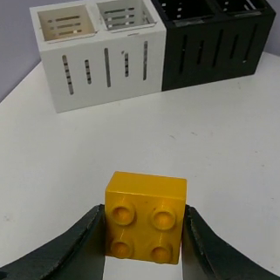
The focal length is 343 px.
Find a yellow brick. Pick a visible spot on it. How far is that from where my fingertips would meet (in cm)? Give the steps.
Where the fingertips would meet: pixel (143, 212), depth ≈ 14.9 cm
Yellow brick: pixel (145, 218), depth ≈ 13.3 cm
Ahead = object depth - fingertip depth = 13.3 - 14.9 = -1.6 cm
Right of the fingertips ≈ 0.1 cm
Down from the fingertips ≈ 0.0 cm
Straight-line distance = √(ahead² + right² + down²) = √((-1.6)² + 0.1² + 0.0²) = 1.6 cm
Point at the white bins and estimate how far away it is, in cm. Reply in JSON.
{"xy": [103, 48], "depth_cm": 50.2}
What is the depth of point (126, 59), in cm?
53.5
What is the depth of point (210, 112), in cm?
59.8
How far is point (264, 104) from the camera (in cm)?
61.5
